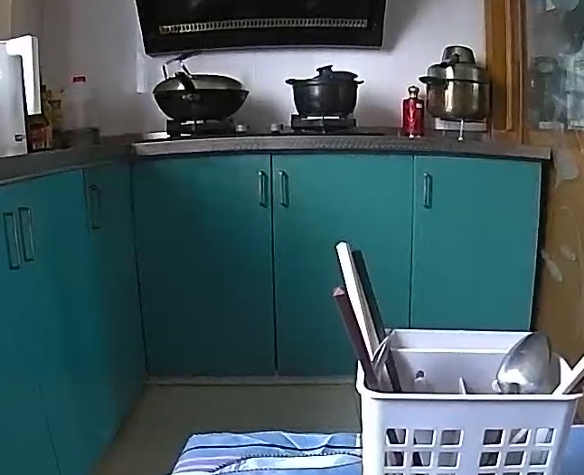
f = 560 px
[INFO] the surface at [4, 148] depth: 3.4 feet
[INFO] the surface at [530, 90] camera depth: 6.0 feet
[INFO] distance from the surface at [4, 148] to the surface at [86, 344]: 1.6 feet
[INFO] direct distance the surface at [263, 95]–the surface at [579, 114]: 3.7 feet
